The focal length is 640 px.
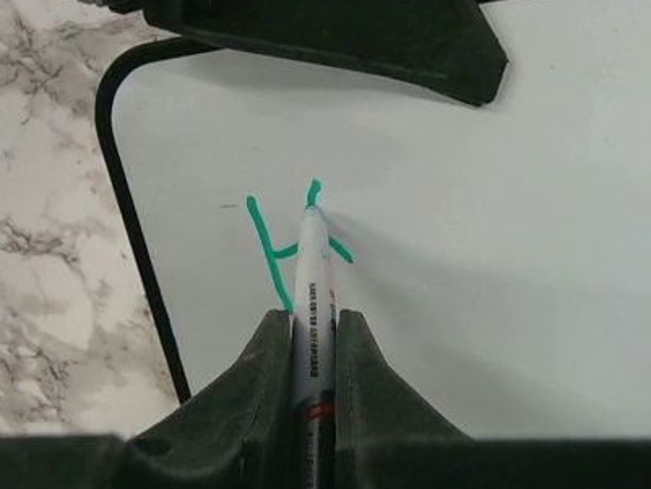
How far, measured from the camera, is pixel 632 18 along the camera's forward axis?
0.144 meters

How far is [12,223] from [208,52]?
1.107 feet

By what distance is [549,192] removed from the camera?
0.536 ft

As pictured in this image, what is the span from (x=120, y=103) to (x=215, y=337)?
81 millimetres

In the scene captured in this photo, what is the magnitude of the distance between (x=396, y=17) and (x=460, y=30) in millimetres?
16

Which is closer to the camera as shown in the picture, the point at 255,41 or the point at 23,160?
the point at 255,41

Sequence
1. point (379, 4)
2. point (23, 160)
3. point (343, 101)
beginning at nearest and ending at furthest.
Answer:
1. point (379, 4)
2. point (343, 101)
3. point (23, 160)

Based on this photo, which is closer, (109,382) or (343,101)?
(343,101)

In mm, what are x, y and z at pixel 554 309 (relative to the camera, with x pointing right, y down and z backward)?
(63, 18, -173)

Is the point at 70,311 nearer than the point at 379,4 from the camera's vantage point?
No

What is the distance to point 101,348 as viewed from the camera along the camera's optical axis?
1.340 feet

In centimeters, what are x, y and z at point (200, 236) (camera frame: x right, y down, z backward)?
(-3.9, -0.3, -20.3)

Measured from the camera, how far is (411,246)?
182mm

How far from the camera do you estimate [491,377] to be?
18.7 cm

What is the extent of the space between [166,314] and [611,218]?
14.3 centimetres

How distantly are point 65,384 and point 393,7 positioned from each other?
0.353m

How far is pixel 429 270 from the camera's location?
182 mm

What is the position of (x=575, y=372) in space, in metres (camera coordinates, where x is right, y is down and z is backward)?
(0.071, 0.036, -0.177)

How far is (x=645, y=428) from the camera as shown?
0.176 meters

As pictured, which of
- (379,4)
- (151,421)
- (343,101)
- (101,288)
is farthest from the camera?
(101,288)

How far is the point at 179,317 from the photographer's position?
217 mm

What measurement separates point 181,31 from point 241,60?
0.092 ft

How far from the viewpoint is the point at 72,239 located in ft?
1.420
